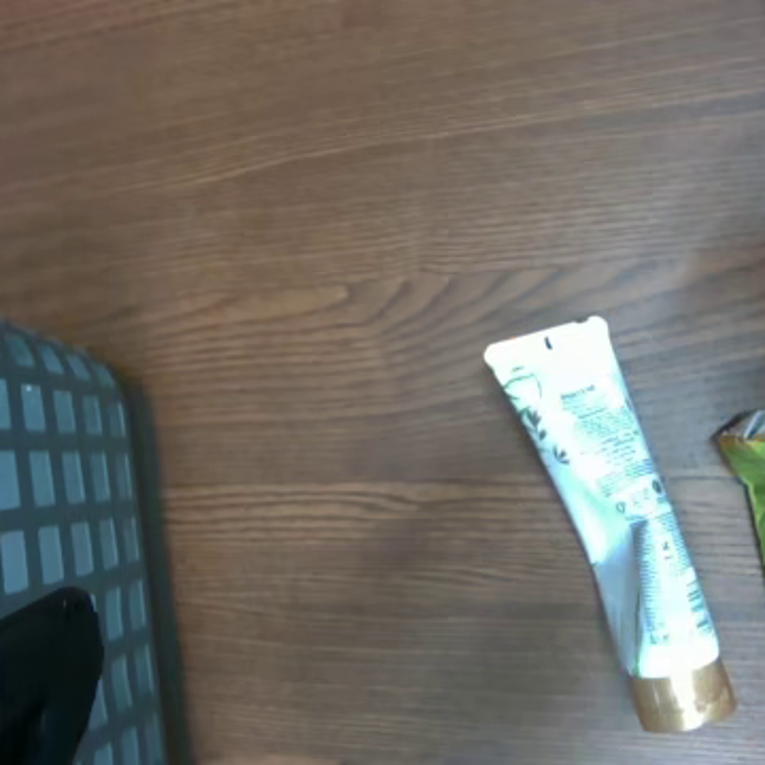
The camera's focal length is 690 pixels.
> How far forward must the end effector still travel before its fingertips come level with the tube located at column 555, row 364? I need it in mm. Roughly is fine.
270 mm
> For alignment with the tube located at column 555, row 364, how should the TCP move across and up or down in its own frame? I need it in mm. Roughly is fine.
57 mm to the right, 83 mm down
